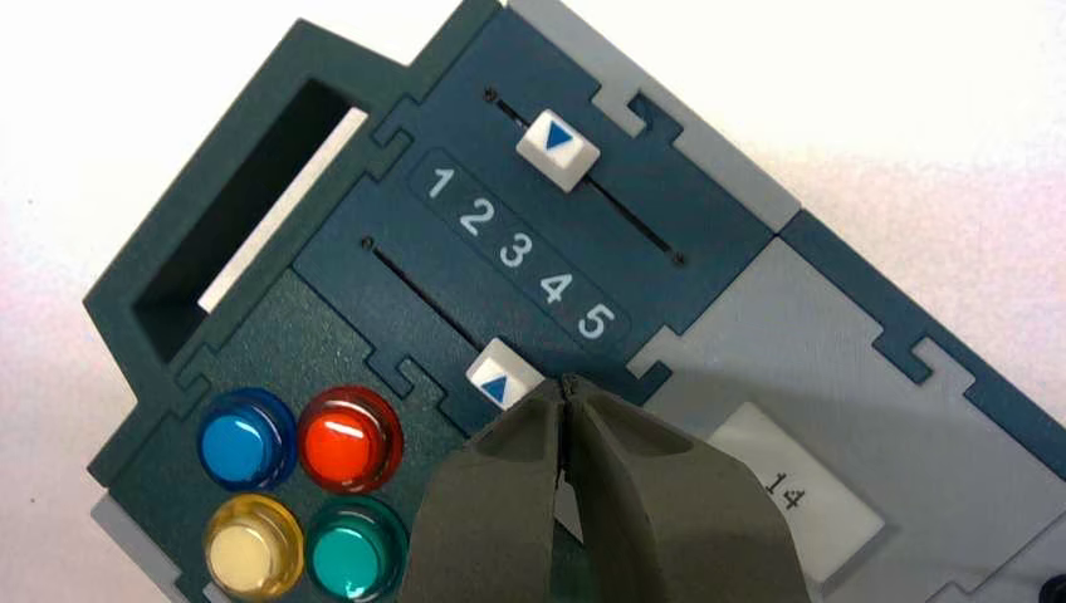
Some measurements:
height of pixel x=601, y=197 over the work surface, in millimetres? About 87 mm
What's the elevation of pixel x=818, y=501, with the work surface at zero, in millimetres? About 86 mm
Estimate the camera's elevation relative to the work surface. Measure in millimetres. About 239 mm
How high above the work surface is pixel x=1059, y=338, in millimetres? About 0 mm
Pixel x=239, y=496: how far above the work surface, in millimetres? About 89 mm
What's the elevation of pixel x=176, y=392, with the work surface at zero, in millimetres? About 88 mm
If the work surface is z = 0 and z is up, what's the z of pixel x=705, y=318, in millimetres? About 87 mm
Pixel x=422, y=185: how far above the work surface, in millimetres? About 88 mm
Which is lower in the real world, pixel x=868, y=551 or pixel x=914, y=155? Pixel x=914, y=155
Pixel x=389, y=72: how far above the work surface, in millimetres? About 88 mm
